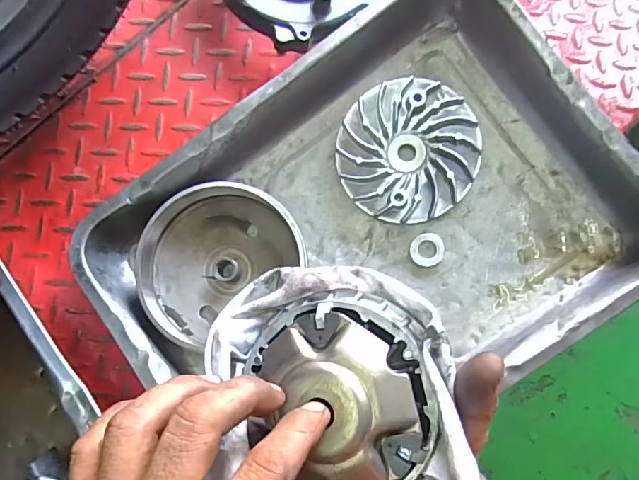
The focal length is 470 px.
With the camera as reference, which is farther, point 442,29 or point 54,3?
point 442,29

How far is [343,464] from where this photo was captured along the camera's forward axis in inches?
8.27

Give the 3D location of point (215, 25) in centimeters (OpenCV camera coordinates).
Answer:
(-9.5, -19.2, 44.4)

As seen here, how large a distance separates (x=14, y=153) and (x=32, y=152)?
0.017 metres

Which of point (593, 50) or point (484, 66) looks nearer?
point (484, 66)

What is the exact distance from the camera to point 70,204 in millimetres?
418

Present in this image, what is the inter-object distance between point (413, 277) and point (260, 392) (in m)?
0.222

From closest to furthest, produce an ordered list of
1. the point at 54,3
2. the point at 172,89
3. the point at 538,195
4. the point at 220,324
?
1. the point at 220,324
2. the point at 54,3
3. the point at 538,195
4. the point at 172,89

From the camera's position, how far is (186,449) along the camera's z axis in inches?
6.47

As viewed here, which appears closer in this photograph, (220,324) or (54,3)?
(220,324)

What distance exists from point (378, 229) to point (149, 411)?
264mm

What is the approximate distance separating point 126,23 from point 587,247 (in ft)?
1.465

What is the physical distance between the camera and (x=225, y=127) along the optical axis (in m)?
0.371

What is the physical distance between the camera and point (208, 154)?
374 millimetres

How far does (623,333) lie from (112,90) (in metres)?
0.581

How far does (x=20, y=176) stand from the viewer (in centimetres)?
42.4

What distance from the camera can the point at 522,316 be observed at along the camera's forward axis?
0.368 metres

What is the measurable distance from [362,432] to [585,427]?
1.349ft

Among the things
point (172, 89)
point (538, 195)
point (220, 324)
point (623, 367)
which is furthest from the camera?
point (623, 367)

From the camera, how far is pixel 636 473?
48.0 cm

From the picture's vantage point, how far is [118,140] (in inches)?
16.83

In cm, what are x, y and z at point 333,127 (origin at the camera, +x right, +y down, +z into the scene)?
(1.1, -9.4, 41.0)

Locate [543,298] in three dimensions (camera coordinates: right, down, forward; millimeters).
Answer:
(179, 48, 373)
